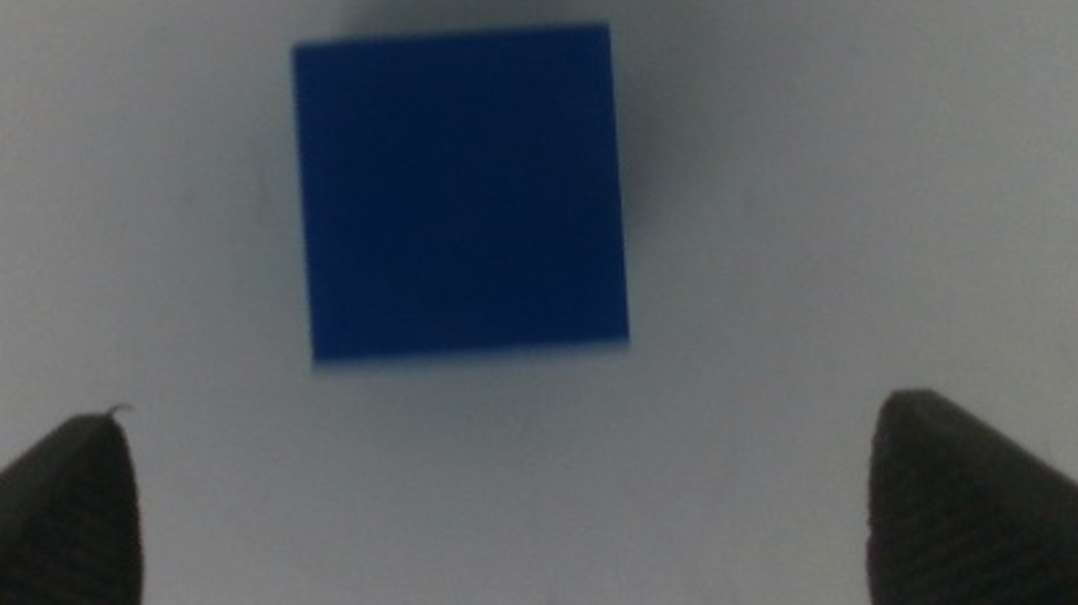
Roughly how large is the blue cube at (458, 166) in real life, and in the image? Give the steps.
True span: about 5.1 cm
Edges: (450, 34), (471, 352)
Span in pixels = sqrt((471 - 450)^2 + (352 - 34)^2) = 319 px
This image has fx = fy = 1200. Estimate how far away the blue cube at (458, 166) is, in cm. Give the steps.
Distance = focal length * true span / span in pixels = 1200 * 5.1 / 319 = 19.2 cm
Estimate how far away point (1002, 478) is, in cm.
9.5
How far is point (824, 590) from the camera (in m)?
0.24
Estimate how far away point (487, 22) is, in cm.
23.3
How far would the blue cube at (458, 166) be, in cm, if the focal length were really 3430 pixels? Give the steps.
Distance = focal length * true span / span in pixels = 3430 * 5.1 / 319 = 54.8 cm
